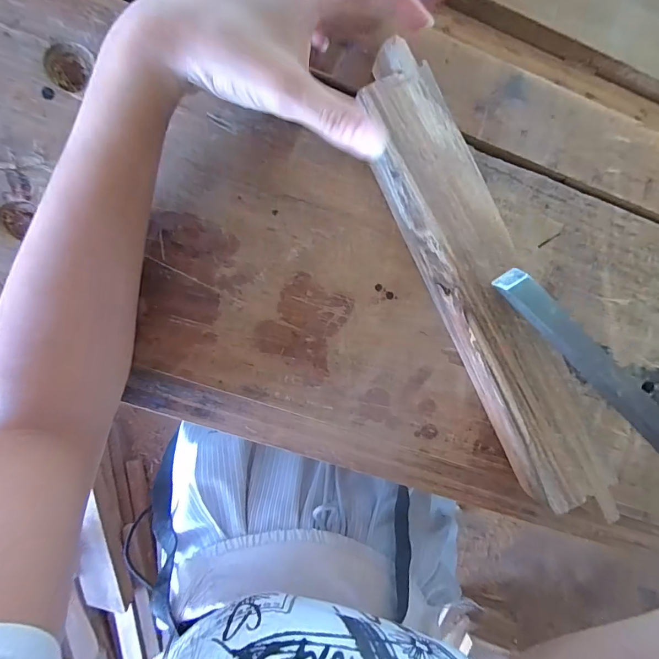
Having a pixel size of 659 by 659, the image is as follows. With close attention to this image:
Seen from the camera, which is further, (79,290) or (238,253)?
(238,253)

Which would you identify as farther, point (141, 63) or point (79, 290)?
point (79, 290)

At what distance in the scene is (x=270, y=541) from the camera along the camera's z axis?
14.19 inches

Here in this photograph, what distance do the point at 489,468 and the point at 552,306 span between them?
0.126 m

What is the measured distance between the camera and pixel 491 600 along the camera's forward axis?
3.822 feet

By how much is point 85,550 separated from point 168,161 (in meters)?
1.078

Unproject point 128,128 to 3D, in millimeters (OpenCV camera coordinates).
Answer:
(-90, -90, 171)

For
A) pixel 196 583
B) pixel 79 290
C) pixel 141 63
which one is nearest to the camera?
pixel 141 63

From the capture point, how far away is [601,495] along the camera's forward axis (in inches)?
9.45

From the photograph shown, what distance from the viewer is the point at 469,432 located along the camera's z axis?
267mm

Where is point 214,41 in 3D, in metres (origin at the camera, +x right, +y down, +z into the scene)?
(-0.047, -0.119, 0.159)

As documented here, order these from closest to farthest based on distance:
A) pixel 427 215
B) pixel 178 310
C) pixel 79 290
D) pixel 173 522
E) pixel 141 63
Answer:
pixel 141 63, pixel 79 290, pixel 427 215, pixel 178 310, pixel 173 522

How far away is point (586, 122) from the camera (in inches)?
10.28

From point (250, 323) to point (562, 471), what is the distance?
21.5cm

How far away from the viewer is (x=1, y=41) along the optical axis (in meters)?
0.218

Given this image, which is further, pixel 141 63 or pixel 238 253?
pixel 238 253

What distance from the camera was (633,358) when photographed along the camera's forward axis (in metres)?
0.274

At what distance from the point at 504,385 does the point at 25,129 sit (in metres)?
0.321

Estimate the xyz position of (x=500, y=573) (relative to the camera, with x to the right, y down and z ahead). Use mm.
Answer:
(517, 739, 1166)

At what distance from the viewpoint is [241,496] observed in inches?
15.09

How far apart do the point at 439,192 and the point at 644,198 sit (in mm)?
164

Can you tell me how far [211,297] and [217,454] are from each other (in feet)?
0.734

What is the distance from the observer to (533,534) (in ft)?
3.952
